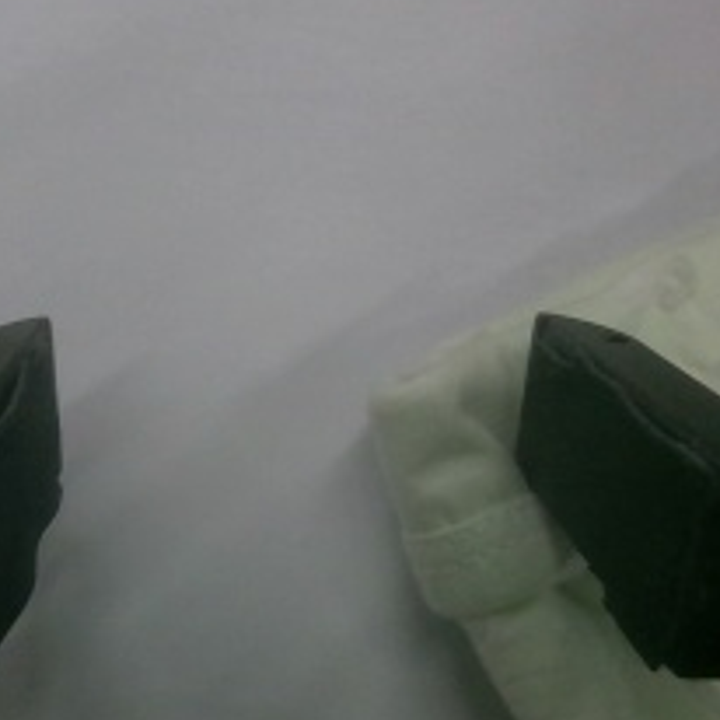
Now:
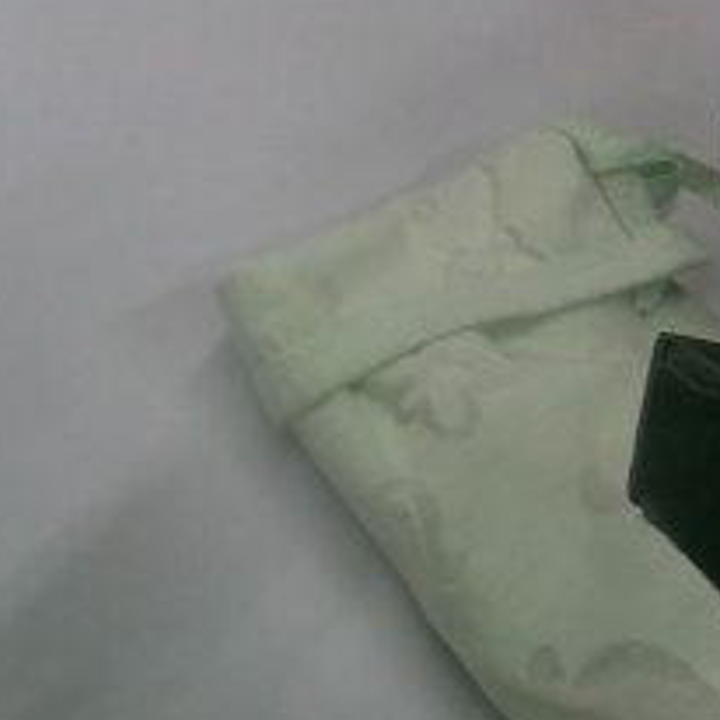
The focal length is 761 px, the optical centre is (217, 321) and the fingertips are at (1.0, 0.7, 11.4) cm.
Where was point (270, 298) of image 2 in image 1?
[448, 440]
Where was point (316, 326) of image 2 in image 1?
[515, 488]
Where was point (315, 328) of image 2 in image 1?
[509, 495]
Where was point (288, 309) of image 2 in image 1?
[471, 461]
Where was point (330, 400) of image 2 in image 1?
[522, 608]
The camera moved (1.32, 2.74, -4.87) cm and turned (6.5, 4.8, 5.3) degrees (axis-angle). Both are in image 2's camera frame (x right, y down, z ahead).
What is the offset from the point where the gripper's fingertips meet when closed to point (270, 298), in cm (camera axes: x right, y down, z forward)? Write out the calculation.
In image 1: (448, 440)
Lens distortion: small
Without the rotation = (448, 440) rotated by (-6.5, -4.8, -5.3) degrees = (398, 507)
Disparity in y = 507 - 298 = 209 px
Pixels from centre = 507 - 321 = 186 px
Depth = (focal length * move down - pixels from centre * move ahead) / disparity = (761 * 2.74 - 186 * (-4.87)) / 209 = (2085.14 - (-905.82)) / 209 = 2990.96 / 209 = 14.3 cm
Right of the camera = (x - centre x) * depth / focal length = (270 - 217) * 14.3 / 761 = 1.0 cm
Down from the camera = (y - centre y) * depth / focal length = (298 - 321) * 14.3 / 761 = -0.4 cm
From the fingertips = (right, down, depth) - fingertips = (1.0, -0.4, 14.3) - (1.0, 0.7, 11.4) = (0.0, -1.1, 2.9) cm
Would the fingertips close on that exact spot? no
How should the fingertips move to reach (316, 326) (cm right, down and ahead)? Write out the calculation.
In image 1: (515, 488)
Lens distortion: small
Without the rotation = (515, 488) rotated by (-6.5, -4.8, -5.3) degrees = (469, 549)
Disparity in y = 549 - 326 = 223 px
Pixels from centre = 549 - 321 = 228 px
Depth = (focal length * move down - pixels from centre * move ahead) / disparity = (761 * 2.74 - 228 * (-4.87)) / 223 = (2085.14 - (-1110.36)) / 223 = 3195.5 / 223 = 14.3 cm
Right of the camera = (x - centre x) * depth / focal length = (316 - 217) * 14.3 / 761 = 1.9 cm
Down from the camera = (y - centre y) * depth / focal length = (326 - 321) * 14.3 / 761 = 0.1 cm
From the fingertips = (right, down, depth) - fingertips = (1.9, 0.1, 14.3) - (1.0, 0.7, 11.4) = (0.9, -0.6, 2.9) cm
Would the fingertips close on that exact spot? no
